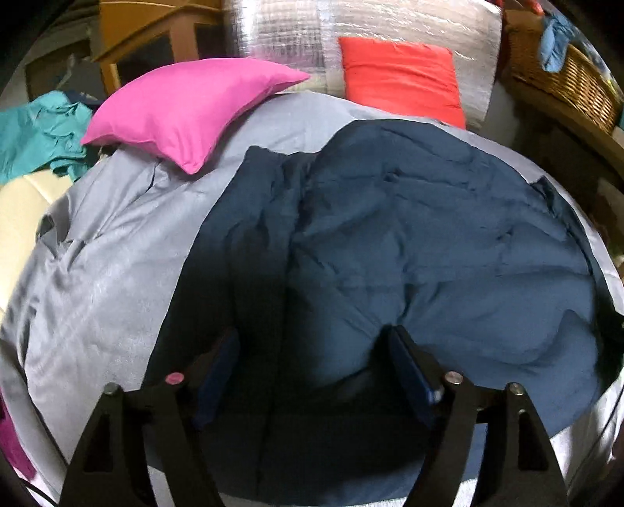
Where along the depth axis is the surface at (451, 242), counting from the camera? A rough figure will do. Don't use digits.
thirteen centimetres
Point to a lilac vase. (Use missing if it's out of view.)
missing
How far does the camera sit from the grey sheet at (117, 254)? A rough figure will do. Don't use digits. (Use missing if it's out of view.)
twenty-three centimetres
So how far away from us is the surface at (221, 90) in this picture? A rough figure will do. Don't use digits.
twenty-eight centimetres
